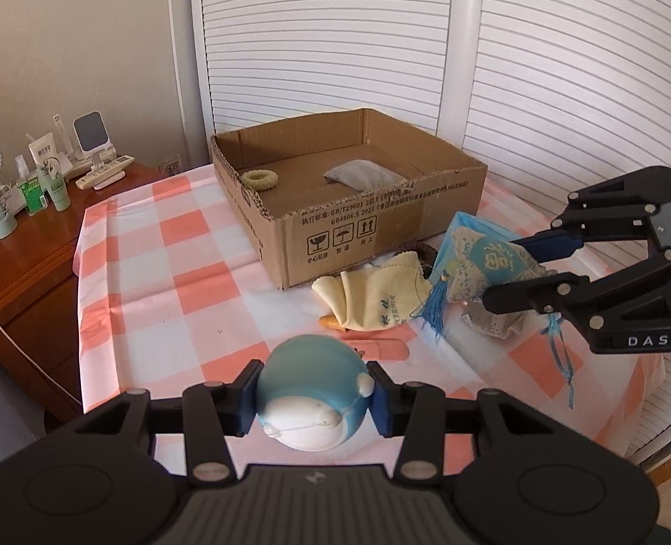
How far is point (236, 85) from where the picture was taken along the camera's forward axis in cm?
84.8

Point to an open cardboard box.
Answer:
(366, 222)

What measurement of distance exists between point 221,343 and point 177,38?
979mm

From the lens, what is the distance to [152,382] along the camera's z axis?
0.237 m

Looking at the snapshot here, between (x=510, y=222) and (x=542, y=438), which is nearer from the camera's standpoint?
(x=542, y=438)

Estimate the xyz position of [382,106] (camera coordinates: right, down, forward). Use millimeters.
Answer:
(97, -335, 655)

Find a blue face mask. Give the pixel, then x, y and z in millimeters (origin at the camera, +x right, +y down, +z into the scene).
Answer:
(461,217), at (128, -56, 340)

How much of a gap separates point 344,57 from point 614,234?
25.56 inches

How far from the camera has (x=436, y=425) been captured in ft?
0.256

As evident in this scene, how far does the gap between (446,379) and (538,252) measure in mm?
118

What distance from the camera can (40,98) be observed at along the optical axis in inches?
22.01

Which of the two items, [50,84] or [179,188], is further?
[50,84]

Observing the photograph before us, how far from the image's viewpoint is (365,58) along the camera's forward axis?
0.610 meters

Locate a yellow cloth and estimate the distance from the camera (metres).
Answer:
(371,298), 0.293 metres

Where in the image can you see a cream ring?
(260, 178)

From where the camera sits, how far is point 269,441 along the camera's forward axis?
0.213m

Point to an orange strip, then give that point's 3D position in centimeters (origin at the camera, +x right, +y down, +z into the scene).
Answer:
[385,347], at (4.0, 5.9, 27.3)

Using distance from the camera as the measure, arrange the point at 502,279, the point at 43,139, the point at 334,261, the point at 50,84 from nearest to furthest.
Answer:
the point at 502,279
the point at 334,261
the point at 43,139
the point at 50,84

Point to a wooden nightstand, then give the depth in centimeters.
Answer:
(26, 250), 44.1 centimeters

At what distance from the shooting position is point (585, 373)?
0.244m

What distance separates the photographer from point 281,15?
64.4 centimetres

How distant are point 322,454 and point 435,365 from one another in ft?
0.363

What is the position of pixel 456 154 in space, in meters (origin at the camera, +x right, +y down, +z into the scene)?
(0.146, -0.142, 0.390)
